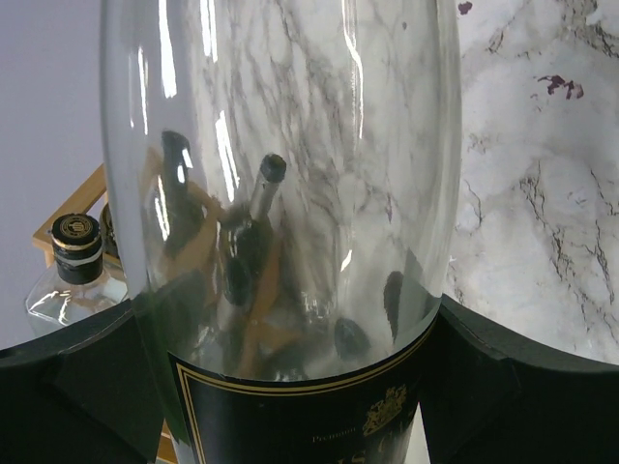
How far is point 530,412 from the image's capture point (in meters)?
0.061

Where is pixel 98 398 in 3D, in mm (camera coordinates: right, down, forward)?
(-48, 37, 84)

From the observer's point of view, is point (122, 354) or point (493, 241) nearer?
point (122, 354)

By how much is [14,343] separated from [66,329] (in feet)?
2.028

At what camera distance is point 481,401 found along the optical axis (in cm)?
7.8

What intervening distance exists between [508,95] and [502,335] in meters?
0.201

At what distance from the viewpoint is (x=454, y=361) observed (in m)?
0.094

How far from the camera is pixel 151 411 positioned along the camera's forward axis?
0.113 meters

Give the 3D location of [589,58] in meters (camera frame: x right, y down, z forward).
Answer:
(0.148, -0.095, 0.200)

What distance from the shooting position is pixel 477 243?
26.9cm

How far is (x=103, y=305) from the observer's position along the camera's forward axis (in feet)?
1.012

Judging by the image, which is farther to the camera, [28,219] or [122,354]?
[28,219]

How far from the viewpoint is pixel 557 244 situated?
0.229 meters

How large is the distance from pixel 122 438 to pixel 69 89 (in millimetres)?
690

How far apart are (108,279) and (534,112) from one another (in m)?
0.332

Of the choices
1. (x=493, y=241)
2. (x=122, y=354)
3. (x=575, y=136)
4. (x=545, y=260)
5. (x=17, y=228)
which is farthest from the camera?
(x=17, y=228)

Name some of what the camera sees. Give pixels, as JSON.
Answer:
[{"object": "bottle", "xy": [291, 145]}]

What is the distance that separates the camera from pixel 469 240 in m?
0.273
